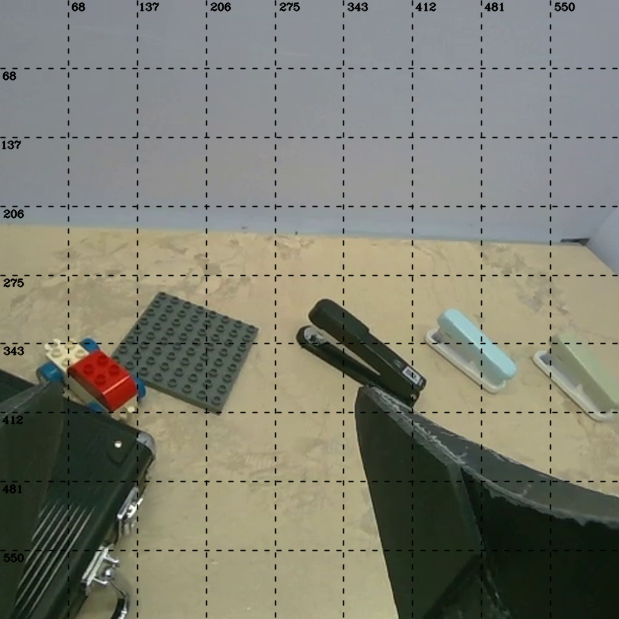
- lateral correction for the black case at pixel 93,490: Left
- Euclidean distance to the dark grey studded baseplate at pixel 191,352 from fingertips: 0.393 meters
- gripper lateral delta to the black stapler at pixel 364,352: Right 0.147 meters
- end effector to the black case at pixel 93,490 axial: 0.064 meters
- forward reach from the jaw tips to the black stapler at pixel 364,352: 0.247 meters
